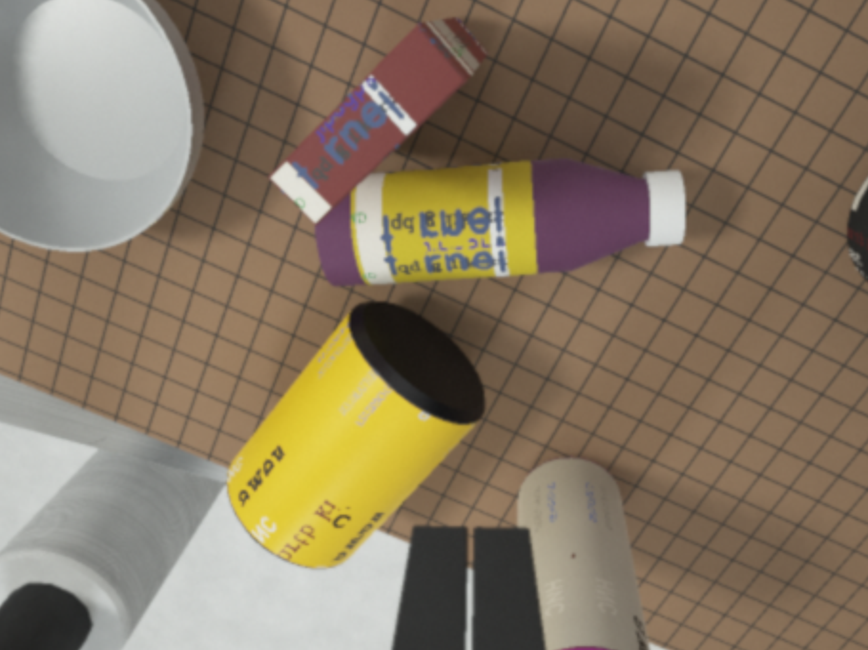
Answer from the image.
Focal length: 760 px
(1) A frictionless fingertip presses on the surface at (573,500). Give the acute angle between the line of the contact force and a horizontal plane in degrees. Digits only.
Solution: 0
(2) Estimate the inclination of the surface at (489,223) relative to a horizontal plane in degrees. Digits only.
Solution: 12
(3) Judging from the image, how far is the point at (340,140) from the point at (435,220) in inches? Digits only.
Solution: 4
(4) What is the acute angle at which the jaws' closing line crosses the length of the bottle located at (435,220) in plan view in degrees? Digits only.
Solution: 6
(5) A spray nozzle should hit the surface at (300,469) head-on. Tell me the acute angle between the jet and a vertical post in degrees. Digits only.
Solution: 23
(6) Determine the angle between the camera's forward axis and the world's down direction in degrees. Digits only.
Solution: 24
